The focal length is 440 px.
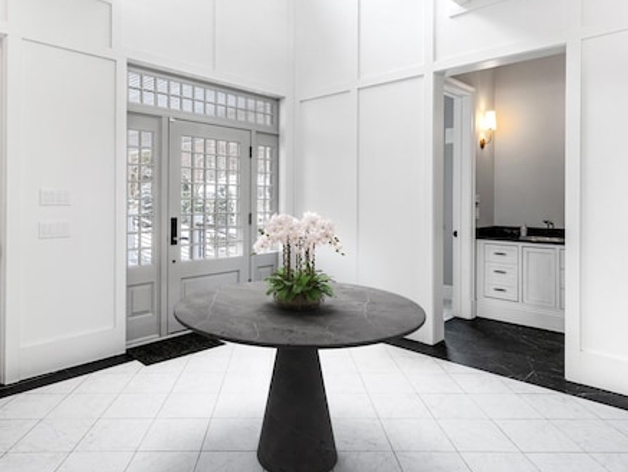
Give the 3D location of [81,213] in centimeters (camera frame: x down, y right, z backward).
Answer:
(-17, -179, -322)

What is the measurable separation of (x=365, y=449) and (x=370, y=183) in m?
2.58

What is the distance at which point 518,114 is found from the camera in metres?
5.26

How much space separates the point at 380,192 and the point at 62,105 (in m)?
2.81

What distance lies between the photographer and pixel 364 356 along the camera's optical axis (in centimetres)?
370

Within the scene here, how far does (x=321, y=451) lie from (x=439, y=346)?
7.16ft

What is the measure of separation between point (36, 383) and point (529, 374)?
3.52 metres

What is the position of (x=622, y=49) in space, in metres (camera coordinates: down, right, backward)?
(-1.21, 1.99, -3.01)

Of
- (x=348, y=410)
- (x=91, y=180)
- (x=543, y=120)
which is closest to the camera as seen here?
(x=348, y=410)

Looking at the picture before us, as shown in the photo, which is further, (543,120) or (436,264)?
(543,120)

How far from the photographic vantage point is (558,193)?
508cm

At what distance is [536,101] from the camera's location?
202 inches

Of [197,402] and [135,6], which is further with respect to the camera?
[135,6]

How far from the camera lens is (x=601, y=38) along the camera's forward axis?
3.08m

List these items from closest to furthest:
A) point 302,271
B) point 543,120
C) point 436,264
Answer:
point 302,271
point 436,264
point 543,120

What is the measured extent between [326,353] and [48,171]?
2.58m

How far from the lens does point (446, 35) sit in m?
3.74

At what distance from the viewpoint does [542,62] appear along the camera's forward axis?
16.5 feet

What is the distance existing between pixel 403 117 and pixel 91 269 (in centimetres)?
297

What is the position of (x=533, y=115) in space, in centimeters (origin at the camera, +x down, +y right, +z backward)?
(-136, 245, -516)

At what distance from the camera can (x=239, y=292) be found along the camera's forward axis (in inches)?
94.8

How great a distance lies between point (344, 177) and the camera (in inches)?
178

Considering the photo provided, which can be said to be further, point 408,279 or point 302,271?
point 408,279
